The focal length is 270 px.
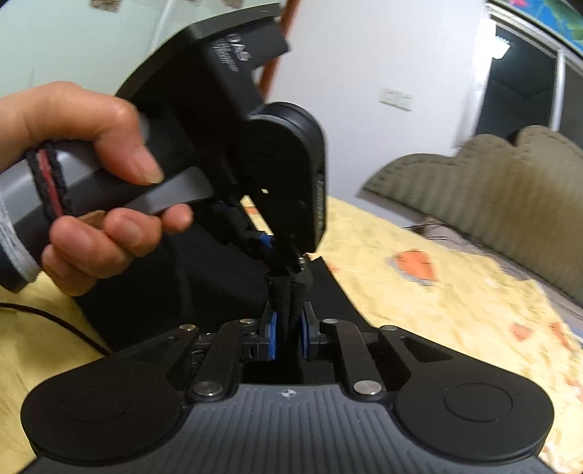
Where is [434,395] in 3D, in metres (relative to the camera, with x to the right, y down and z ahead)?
(0.034, 0.035, 0.050)

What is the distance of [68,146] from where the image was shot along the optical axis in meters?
0.090

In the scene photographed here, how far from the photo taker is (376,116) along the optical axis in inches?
51.21

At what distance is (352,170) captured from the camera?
4.709 feet

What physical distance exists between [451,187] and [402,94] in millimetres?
551

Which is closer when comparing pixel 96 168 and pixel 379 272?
pixel 96 168

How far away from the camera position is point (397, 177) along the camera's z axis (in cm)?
130.7

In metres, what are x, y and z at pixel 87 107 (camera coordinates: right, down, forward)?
(-0.087, -0.060, 0.084)

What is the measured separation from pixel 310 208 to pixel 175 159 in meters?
0.079

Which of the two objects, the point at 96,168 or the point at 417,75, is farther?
the point at 417,75

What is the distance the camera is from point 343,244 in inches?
19.03

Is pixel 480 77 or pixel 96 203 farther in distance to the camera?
pixel 480 77

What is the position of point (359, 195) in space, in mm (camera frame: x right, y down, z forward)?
(387, -272, 1455)

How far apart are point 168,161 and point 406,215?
1418 millimetres

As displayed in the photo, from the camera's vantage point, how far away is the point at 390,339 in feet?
0.263

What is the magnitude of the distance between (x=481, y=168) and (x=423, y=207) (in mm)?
390

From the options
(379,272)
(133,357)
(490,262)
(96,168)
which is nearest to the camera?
(133,357)

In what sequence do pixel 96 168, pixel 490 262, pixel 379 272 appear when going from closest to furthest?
pixel 96 168 < pixel 379 272 < pixel 490 262

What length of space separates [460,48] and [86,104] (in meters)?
1.710

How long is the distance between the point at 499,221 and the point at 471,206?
0.184m

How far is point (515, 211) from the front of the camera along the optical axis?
3.441ft

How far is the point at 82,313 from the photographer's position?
17.4 centimetres

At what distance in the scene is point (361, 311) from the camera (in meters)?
0.307
